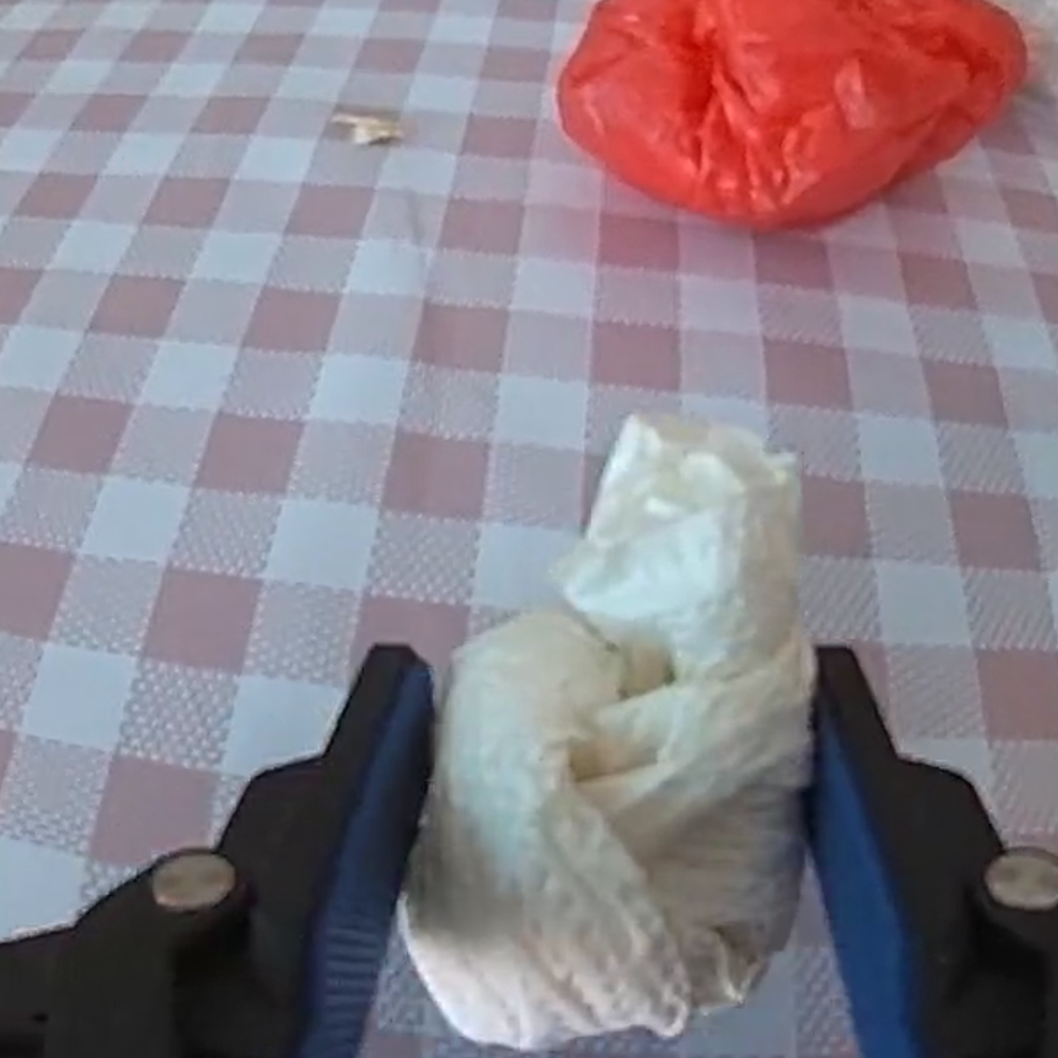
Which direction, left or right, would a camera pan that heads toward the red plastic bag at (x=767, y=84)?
Right
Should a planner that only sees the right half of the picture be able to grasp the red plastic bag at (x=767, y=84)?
Yes
